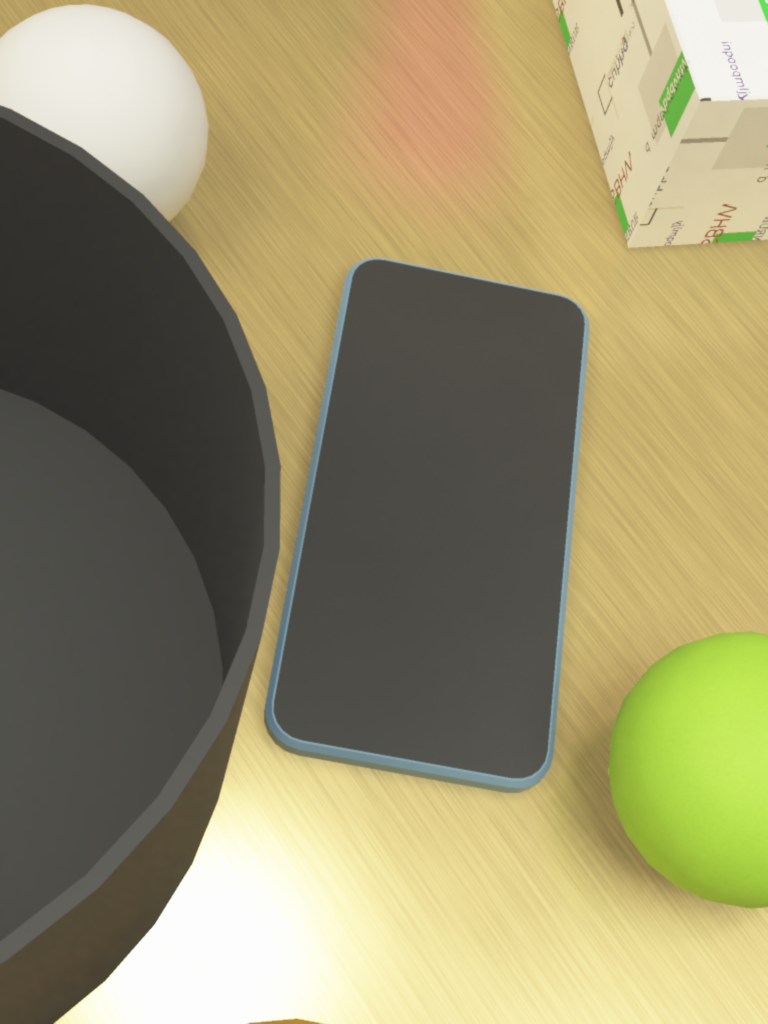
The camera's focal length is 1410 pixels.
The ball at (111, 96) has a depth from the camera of 0.37 metres.
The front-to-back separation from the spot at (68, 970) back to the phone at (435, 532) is 0.11 metres.
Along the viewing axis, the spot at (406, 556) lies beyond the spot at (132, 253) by 0.08 metres.
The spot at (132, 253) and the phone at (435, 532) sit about 0.12 metres from each other.
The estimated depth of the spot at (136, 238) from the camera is 0.30 metres.
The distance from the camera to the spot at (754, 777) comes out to 0.31 metres.
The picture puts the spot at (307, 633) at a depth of 0.37 metres.
